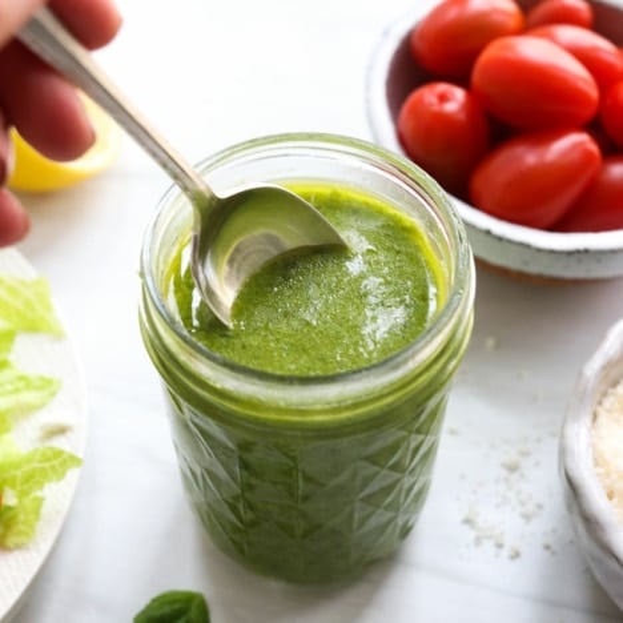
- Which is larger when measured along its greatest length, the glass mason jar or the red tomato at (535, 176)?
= glass mason jar
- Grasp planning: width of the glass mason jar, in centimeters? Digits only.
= 6.1
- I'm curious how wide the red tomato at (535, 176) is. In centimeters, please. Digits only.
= 2.5
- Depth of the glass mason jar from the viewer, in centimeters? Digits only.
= 30.8
